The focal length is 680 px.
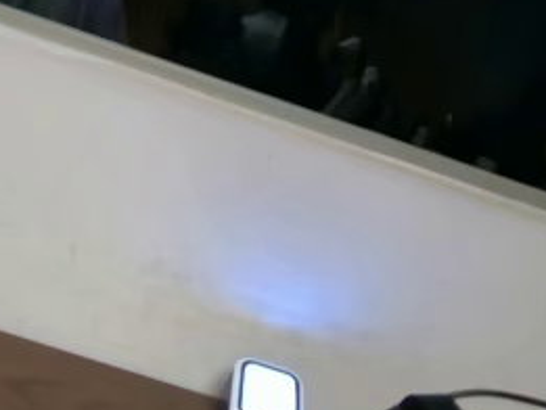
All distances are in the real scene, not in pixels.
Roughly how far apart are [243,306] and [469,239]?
280 mm

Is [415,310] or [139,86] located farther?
[415,310]

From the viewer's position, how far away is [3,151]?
0.75 metres

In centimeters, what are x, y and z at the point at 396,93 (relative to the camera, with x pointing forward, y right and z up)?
(82.5, 14.0, 13.0)

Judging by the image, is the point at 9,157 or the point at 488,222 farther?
the point at 488,222

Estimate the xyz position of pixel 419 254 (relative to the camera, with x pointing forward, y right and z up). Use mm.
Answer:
(844, 170, -59)

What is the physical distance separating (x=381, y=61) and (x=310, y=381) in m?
0.40

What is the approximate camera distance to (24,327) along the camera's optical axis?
2.661ft

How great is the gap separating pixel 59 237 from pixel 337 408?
0.41 m

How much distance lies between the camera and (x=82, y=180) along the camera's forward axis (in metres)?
0.77

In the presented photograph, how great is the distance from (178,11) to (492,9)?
357 mm

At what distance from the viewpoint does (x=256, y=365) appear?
0.81 meters

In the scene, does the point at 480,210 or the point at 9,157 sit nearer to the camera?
the point at 9,157

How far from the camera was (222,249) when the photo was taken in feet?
2.67

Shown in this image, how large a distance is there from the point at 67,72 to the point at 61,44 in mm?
31

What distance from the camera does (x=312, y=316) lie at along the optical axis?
0.85m

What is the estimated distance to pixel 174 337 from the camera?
0.84 m

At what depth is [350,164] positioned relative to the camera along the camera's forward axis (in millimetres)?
807

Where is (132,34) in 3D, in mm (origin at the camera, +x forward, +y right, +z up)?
(773, -163, 197)

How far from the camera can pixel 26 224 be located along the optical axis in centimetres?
77.8

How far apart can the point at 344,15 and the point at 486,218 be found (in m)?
0.29
